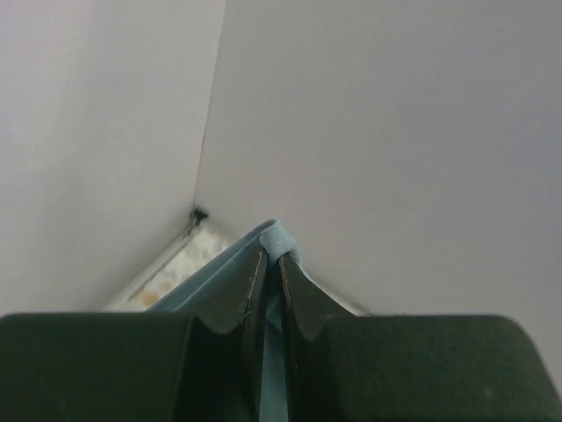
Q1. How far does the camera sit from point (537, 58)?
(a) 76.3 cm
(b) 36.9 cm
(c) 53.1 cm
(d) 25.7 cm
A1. (b)

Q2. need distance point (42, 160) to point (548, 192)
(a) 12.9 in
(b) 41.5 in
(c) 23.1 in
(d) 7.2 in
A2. (c)

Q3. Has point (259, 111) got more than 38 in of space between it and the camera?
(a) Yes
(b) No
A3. (b)

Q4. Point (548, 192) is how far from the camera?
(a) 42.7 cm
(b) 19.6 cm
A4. (a)

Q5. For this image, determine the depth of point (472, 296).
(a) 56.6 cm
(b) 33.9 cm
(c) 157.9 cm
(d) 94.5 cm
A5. (a)

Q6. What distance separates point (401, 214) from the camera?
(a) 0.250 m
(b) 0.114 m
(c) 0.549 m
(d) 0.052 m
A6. (c)

